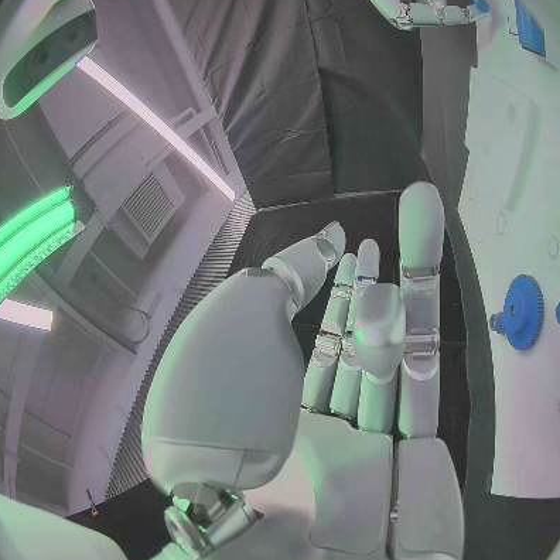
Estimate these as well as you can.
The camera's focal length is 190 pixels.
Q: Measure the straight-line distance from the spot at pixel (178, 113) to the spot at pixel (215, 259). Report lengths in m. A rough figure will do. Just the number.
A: 1.5
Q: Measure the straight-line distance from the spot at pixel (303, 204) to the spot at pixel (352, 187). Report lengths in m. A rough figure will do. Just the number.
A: 0.4
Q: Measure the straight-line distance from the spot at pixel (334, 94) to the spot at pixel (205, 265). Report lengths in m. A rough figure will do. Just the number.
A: 1.3
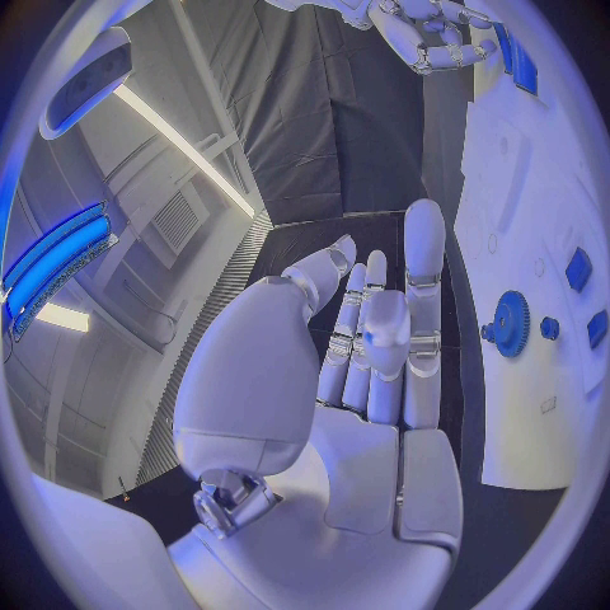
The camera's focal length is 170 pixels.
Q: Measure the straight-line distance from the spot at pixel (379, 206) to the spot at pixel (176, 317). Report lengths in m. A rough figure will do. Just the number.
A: 1.9
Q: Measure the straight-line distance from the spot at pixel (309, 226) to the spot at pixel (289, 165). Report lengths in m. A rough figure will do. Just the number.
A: 0.4
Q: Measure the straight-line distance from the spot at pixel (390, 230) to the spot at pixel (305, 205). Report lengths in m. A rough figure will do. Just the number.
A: 0.7
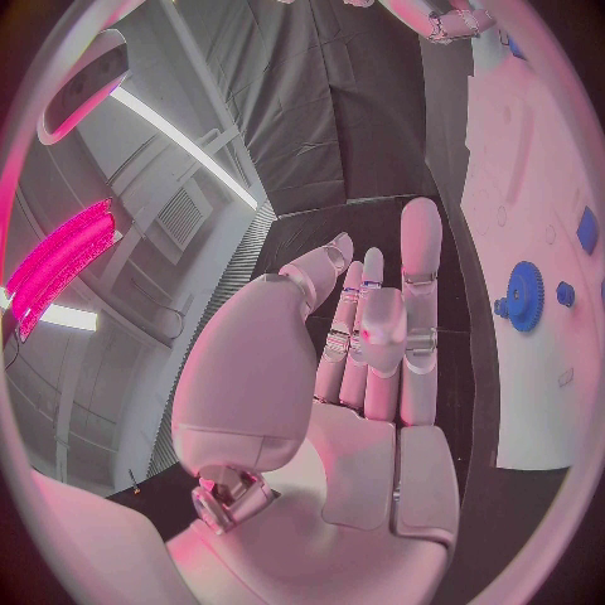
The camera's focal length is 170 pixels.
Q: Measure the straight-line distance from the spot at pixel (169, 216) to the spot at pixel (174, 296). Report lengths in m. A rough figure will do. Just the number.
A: 0.7
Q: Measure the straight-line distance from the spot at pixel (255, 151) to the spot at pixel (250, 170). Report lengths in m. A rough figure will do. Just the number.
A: 1.2
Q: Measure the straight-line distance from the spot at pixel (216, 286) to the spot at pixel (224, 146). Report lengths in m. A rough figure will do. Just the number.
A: 1.7
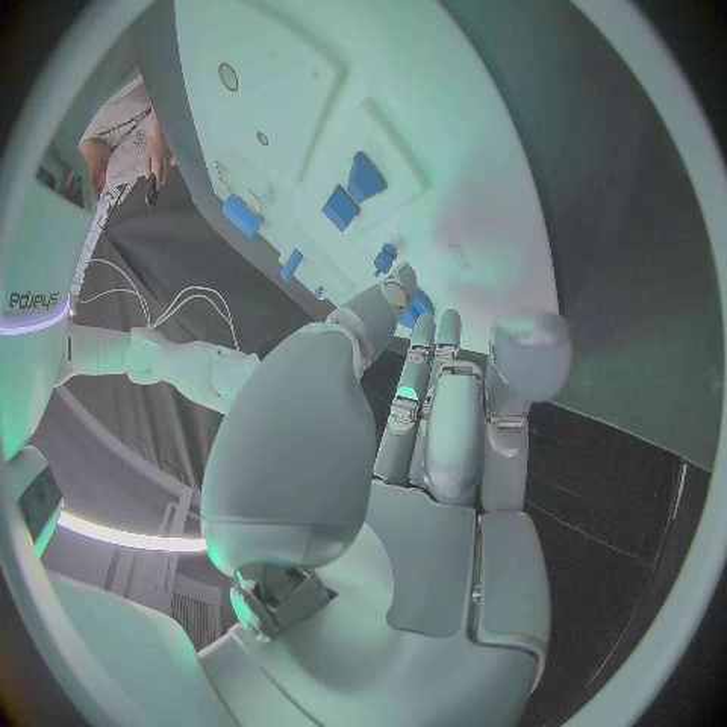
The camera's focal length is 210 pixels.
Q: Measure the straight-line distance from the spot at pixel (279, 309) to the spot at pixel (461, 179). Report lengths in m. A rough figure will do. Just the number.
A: 1.2
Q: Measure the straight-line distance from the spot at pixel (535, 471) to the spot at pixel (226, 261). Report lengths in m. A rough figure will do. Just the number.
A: 1.6
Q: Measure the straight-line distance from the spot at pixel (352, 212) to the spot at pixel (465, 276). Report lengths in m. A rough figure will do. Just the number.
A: 0.1
